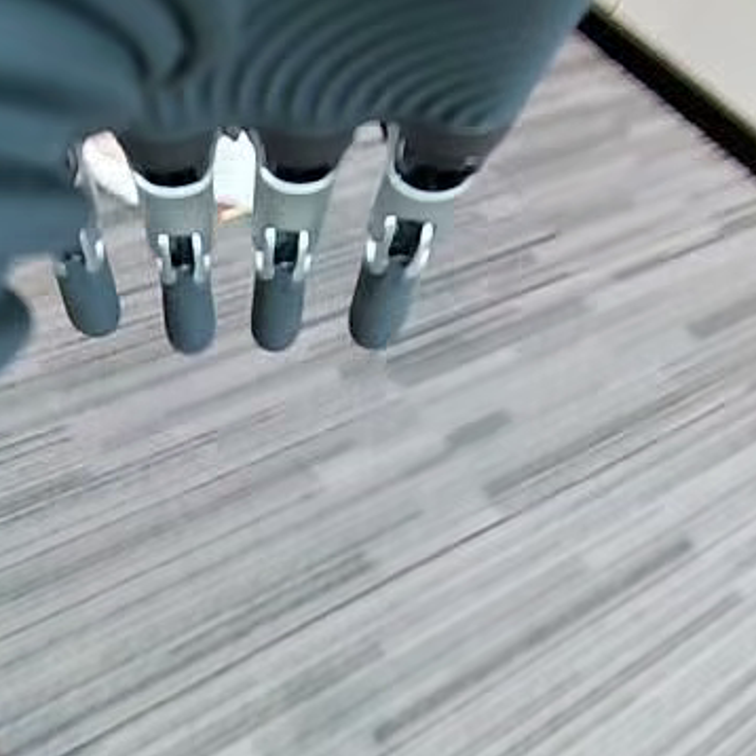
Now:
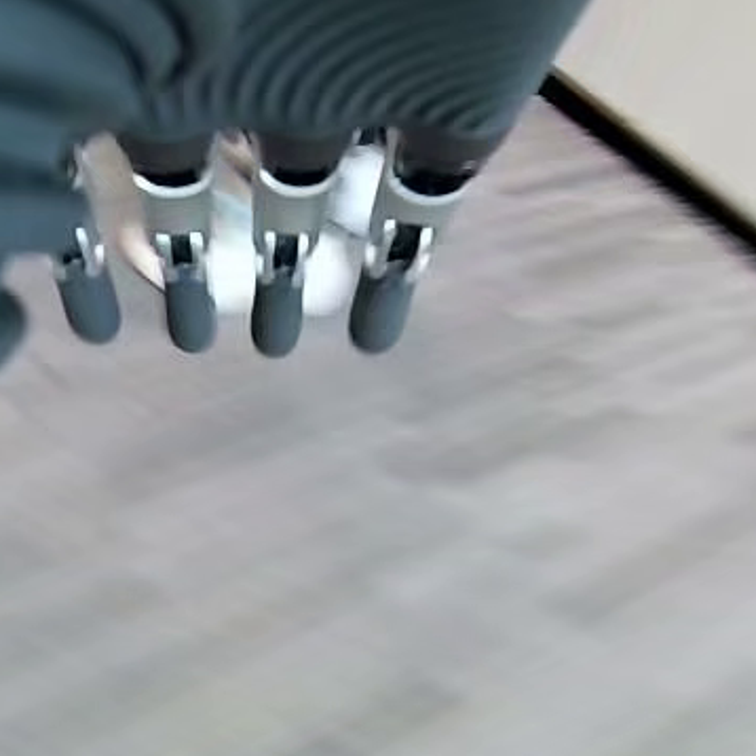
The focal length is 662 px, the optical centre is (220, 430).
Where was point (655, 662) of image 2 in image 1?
[578, 552]
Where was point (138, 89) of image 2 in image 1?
on the gripper
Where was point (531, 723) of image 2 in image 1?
[456, 610]
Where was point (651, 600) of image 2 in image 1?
[577, 496]
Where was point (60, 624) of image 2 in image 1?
[10, 538]
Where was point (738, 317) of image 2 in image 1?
[682, 224]
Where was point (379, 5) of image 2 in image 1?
on the gripper
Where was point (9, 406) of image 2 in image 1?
out of view
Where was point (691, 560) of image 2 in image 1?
[618, 458]
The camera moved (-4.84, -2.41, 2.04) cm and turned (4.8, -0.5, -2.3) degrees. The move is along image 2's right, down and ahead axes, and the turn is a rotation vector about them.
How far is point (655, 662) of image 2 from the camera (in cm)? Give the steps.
In image 1: (578, 552)
Lens distortion: small
With the camera's turn undone = (578, 552) rotated by (-4.8, 0.5, 2.3) degrees = (586, 626)
Disparity in x = 586 − 655 = -69 px
Pixels from centre = 586 − 220 = 366 px
Depth = (focal length × move right − pixels from centre × move ahead) ÷ disparity = (662 × (-4.84) − 366 × 2.04) ÷ (-69) = (-3204.08 − 746.64) ÷ (-69) = -3950.72 ÷ (-69) = 57.3 cm
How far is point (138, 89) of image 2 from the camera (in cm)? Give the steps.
In image 1: it moves with the camera, so can't triangulate
Depth by eye ≈ 6.3 cm
